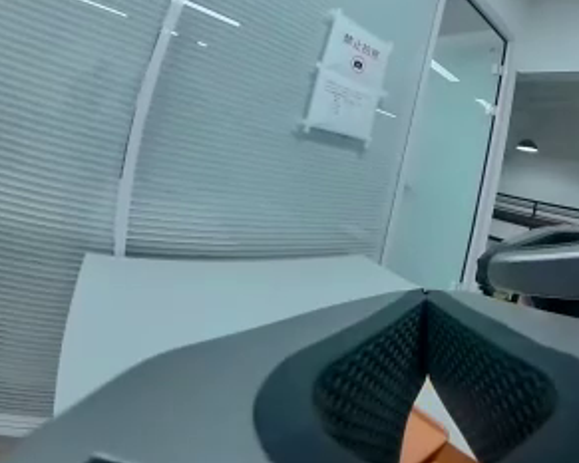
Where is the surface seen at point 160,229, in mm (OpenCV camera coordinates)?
(-404, 7, 1025)

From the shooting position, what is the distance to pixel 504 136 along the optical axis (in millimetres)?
1709

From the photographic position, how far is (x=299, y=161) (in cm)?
114.9

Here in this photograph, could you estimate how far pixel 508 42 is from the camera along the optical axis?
149.0 cm

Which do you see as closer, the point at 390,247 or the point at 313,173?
the point at 313,173

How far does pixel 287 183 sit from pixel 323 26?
613mm

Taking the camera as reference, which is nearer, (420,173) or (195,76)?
(195,76)

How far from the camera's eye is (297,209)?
3.973 ft

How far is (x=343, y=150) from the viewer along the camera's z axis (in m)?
1.21

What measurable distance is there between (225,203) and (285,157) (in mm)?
260

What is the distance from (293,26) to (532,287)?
3.644 ft

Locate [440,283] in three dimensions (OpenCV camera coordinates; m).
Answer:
(1.002, 0.413, 1.977)

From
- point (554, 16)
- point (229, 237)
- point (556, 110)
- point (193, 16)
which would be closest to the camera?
point (193, 16)

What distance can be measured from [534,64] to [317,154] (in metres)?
1.88

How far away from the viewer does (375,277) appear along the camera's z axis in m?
1.14

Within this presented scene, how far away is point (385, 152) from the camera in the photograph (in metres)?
1.30

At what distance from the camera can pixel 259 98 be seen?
1006 millimetres
